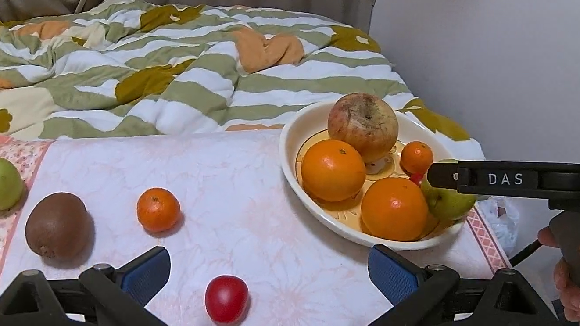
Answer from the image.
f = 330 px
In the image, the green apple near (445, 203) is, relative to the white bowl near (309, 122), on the right.
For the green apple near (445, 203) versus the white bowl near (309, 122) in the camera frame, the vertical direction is down.
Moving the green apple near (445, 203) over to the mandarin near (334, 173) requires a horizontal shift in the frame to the left.
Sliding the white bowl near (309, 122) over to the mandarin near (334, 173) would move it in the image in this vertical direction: down.
